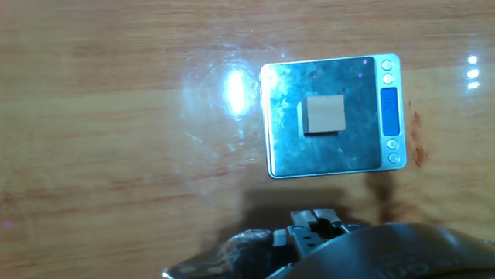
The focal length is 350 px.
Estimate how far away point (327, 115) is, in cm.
28.8
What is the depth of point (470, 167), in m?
0.338
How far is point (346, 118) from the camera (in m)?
0.317
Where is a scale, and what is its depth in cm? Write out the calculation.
Position in the image: (317, 88)
Endpoints: (265, 121), (402, 110)
Apparent size = √((402 - 265)² + (121 - 110)²) = 137 px
Real size ≈ 12.7 cm
Depth = focal length × real size / apparent size = 350 × 12.7 / 137 = 32.4 cm
